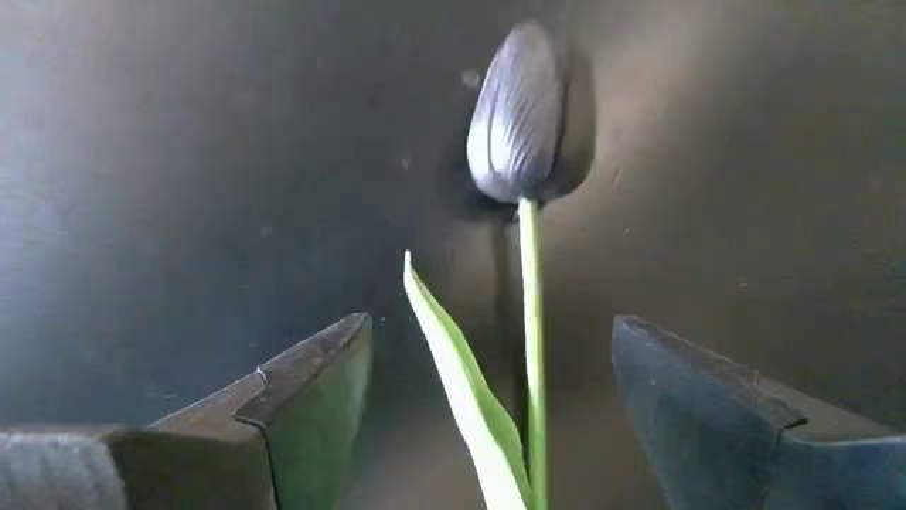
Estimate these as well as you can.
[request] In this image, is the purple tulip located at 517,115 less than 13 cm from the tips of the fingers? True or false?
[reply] true
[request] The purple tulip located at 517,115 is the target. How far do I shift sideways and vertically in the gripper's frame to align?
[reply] right 0.4 cm, then up 5.0 cm
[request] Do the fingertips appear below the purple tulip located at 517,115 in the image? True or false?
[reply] true
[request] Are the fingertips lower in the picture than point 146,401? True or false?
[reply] false
